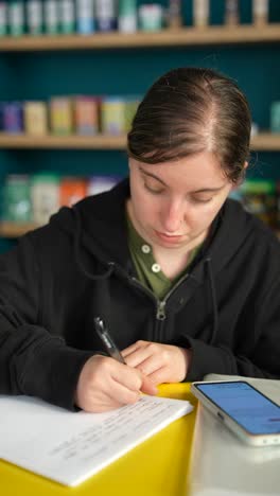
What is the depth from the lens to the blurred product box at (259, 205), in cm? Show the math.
Edges: (273, 181), (273, 228)
Real size across the view ≈ 21.2 cm
Apparent size = 228 − 181 = 47 px
Focal length ≈ 630 px
Distance from the camera = focal length × real size / apparent size = 630 × 21.2 / 47 = 284.2 cm
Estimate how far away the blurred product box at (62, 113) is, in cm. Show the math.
Edges: (60, 96), (62, 135)
Real size across the view ≈ 18.4 cm
Apparent size = √((62 − 60)² + (135 − 96)²) = 39 px
Distance from the camera = focal length × real size / apparent size = 630 × 18.4 / 39 = 297.2 cm
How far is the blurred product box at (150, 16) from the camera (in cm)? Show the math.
Edges: (150, 4), (150, 31)
Real size across the view ≈ 12.4 cm
Apparent size = 31 − 4 = 27 px
Distance from the camera = focal length × real size / apparent size = 630 × 12.4 / 27 = 289.3 cm
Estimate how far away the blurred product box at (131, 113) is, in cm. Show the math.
Edges: (139, 98), (125, 131)
Real size across the view ≈ 16.6 cm
Apparent size = √((139 − 125)² + (131 − 98)²) = 36 px
Distance from the camera = focal length × real size / apparent size = 630 × 16.6 / 36 = 290.5 cm
